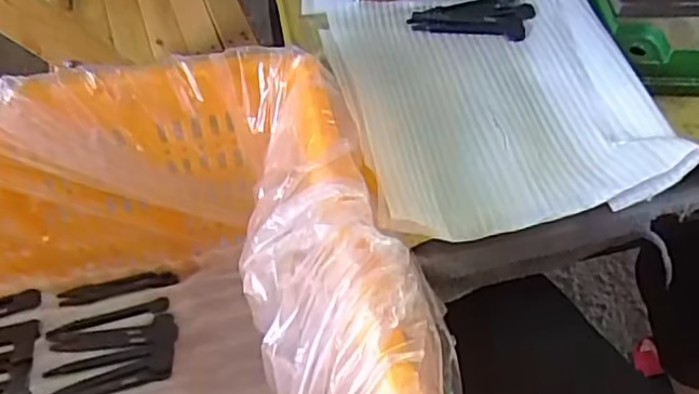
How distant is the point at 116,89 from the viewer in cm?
47.6

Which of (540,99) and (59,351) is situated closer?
(540,99)

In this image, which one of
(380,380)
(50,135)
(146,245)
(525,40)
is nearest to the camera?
(380,380)

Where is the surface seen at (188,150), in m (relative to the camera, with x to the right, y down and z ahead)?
(-0.126, -0.037, 0.535)

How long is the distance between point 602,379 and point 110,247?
0.42 m

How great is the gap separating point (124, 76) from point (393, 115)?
7.52 inches

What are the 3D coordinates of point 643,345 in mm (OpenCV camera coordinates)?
(405, 204, 898)

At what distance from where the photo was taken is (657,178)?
15.79 inches

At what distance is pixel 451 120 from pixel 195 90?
0.617 feet

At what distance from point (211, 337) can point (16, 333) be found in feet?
0.52

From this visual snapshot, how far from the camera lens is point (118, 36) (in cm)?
99.4

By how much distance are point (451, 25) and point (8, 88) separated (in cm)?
33.9

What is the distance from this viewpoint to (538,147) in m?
0.46

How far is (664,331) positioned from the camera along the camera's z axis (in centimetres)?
63.4

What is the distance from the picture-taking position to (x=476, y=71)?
0.53 m

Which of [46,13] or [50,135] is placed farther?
[46,13]

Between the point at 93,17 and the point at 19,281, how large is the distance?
57.7 cm

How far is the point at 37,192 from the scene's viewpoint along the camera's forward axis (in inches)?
20.64

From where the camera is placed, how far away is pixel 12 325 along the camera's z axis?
1.891ft

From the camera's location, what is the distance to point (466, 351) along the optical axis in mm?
502

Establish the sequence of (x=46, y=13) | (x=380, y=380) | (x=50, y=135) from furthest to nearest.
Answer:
(x=46, y=13), (x=50, y=135), (x=380, y=380)

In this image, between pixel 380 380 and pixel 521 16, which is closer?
pixel 380 380

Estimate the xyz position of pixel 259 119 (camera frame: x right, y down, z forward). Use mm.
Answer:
(-67, -59, 506)
